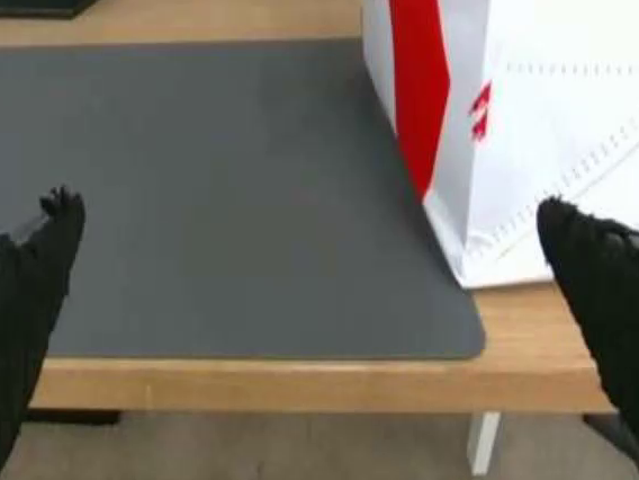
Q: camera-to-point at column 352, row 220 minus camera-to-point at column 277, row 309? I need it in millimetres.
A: 58
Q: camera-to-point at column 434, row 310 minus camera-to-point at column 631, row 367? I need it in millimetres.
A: 217
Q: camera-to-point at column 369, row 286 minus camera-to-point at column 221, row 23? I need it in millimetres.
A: -317
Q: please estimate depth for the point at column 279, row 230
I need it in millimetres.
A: 367
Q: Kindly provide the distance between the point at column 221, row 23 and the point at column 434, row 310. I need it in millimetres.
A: 440
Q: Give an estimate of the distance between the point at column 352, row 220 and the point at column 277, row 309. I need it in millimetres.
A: 85
